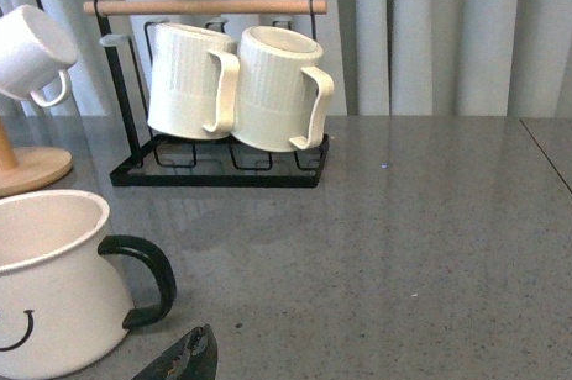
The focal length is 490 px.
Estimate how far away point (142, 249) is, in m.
0.286
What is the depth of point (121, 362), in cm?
30.1
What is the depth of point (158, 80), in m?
0.457
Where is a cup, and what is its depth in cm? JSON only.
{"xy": [37, 280], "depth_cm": 25.1}
